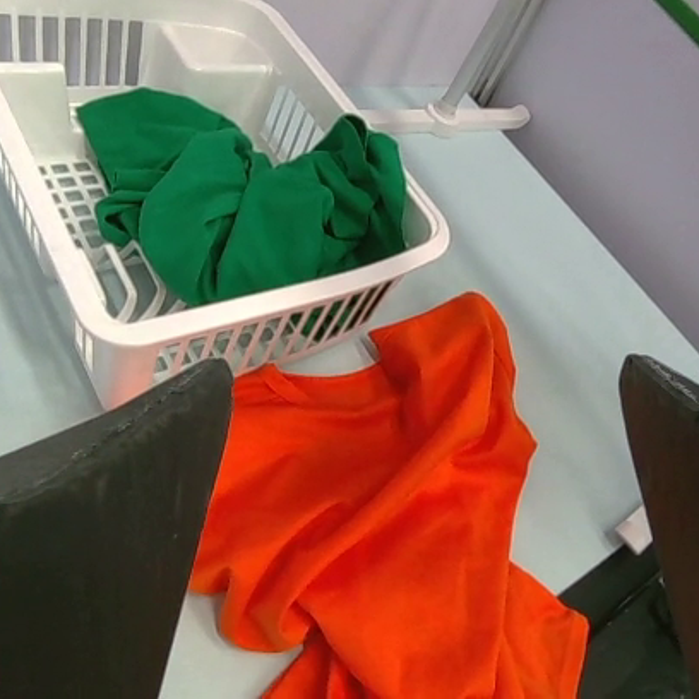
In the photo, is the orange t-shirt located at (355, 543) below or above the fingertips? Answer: below
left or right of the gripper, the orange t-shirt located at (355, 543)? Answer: left
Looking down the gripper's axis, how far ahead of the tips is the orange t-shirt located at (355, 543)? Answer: around 0.081 meters
